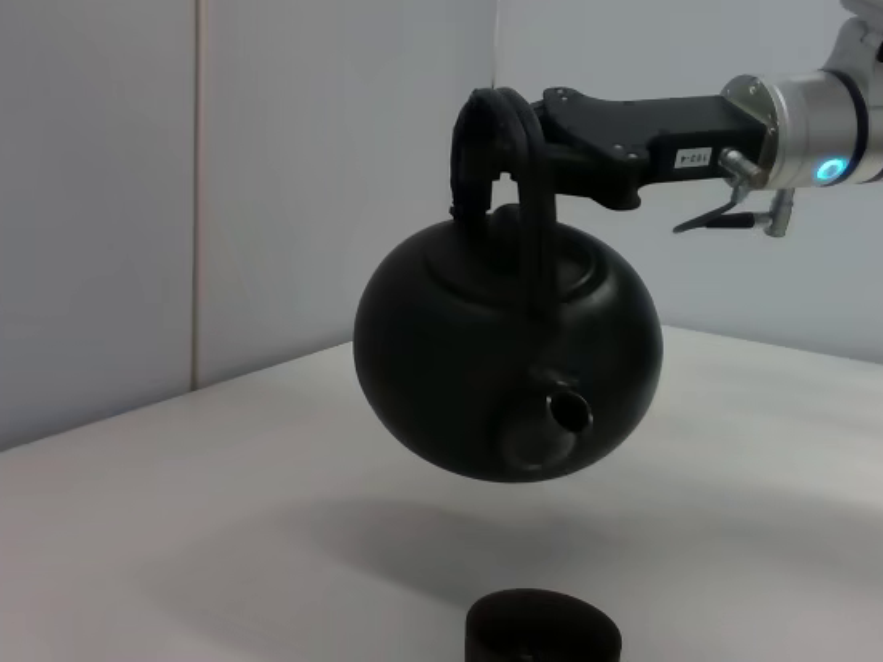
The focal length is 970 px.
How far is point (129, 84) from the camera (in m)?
0.558
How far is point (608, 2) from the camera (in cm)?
87.6
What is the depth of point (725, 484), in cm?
52.8
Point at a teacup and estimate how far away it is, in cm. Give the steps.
Pixel: (542, 632)
Endpoints: (465, 625), (614, 625)
Size in pixels = 614 - 465 = 149 px
Physical size ≈ 5.1 cm
Distance = focal length × physical size / size in pixels = 970 × 5.1 / 149 = 33.2 cm
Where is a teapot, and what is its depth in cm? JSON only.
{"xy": [508, 358], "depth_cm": 34.8}
